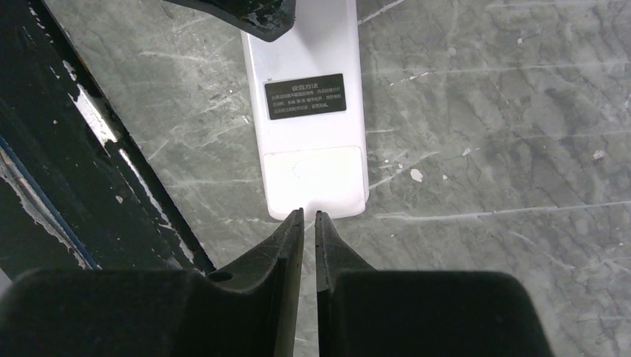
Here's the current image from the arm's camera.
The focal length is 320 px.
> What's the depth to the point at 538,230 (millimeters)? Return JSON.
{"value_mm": 182}
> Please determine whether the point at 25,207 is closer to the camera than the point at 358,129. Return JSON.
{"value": false}
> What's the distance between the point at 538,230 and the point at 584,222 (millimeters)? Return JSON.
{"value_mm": 25}
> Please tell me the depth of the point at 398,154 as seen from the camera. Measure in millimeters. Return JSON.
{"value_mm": 175}
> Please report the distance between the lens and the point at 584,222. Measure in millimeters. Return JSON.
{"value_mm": 179}
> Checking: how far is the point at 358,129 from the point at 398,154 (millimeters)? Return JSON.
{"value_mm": 33}
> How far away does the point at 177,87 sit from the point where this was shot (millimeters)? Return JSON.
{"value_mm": 172}
